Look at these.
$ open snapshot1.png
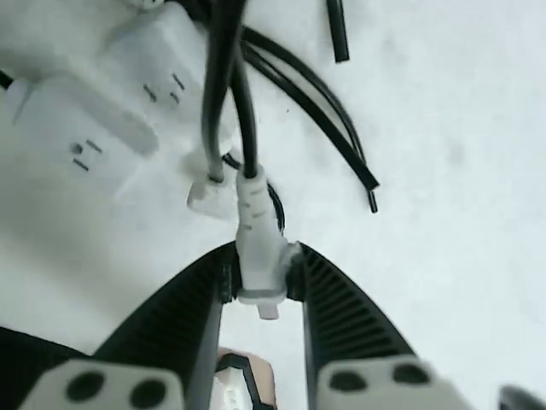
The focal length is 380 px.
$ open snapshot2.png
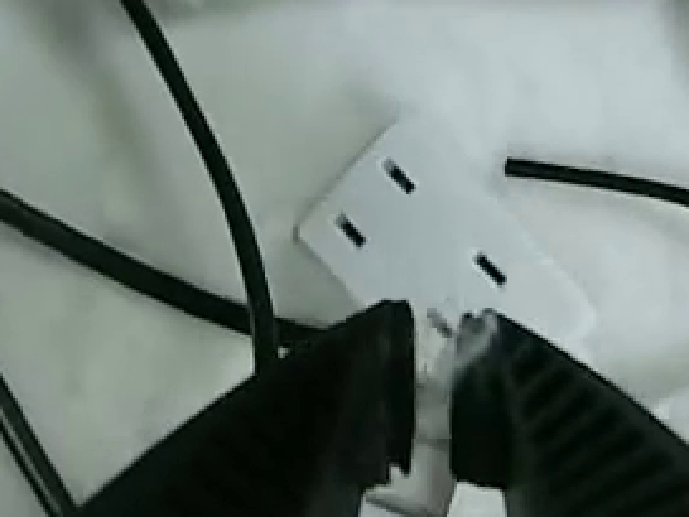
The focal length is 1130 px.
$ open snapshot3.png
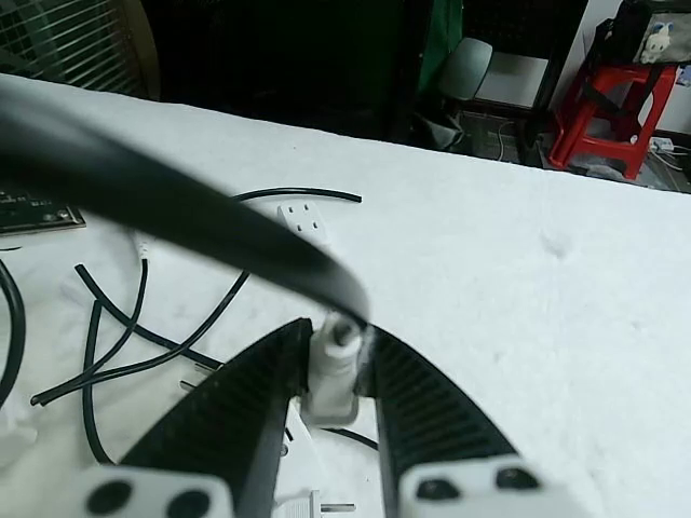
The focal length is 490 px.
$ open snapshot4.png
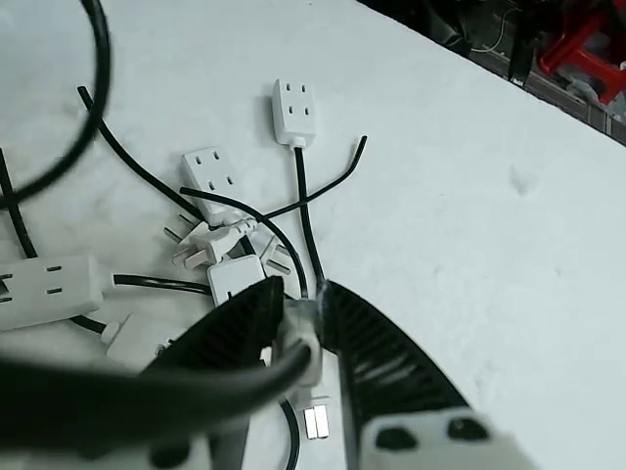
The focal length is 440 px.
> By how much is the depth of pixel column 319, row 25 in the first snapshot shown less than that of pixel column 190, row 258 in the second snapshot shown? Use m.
0.086 metres
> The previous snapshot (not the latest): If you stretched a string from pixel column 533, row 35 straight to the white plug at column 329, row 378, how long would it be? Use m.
1.827 metres
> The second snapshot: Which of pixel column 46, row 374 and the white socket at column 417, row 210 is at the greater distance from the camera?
pixel column 46, row 374
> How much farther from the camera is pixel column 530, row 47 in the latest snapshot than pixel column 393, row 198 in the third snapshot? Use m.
1.318 metres
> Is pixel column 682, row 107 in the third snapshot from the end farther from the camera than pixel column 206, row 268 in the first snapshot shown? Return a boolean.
true
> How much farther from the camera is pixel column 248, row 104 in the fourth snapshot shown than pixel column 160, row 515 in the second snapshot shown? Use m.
0.236 metres
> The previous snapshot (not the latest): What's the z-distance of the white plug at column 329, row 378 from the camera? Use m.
0.123 metres
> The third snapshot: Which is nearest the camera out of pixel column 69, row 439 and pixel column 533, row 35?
pixel column 69, row 439
